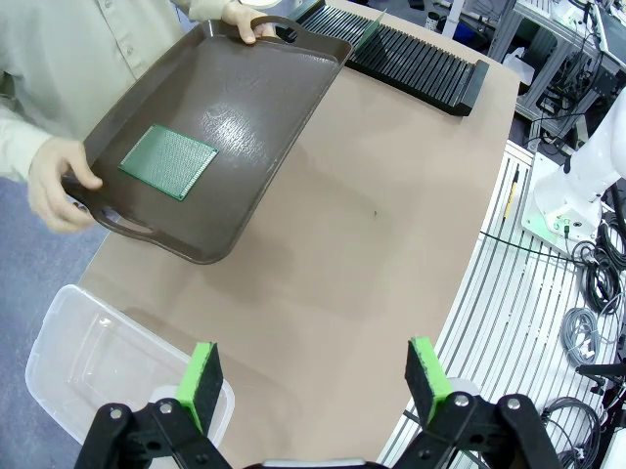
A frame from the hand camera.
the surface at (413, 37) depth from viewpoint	746 mm
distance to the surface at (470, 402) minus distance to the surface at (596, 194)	-498 mm
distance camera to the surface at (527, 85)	1521 mm
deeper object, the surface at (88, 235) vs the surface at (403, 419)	the surface at (88, 235)
